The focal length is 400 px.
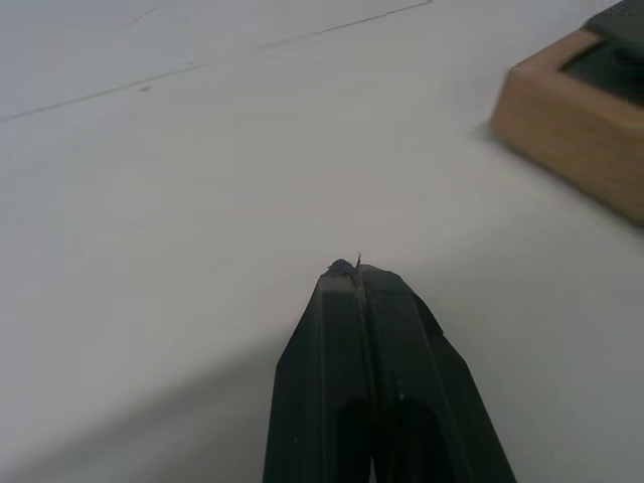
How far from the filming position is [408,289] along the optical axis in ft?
0.25

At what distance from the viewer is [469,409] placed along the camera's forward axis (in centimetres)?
5.9

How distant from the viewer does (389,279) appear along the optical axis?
8.0 centimetres

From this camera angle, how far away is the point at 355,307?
0.236 ft

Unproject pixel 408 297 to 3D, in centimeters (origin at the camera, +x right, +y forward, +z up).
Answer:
(1.6, 7.4, -1.0)

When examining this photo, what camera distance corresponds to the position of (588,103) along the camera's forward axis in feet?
0.34

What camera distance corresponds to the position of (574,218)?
0.369 feet

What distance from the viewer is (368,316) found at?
2.77 inches

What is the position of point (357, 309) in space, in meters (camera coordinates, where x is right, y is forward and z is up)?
(0.006, 0.072, -0.012)

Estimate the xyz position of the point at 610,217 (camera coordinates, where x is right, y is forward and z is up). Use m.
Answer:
(0.082, 0.112, 0.007)

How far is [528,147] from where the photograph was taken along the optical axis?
0.395 feet

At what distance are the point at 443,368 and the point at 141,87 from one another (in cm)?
17.5

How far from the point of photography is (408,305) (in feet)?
0.23
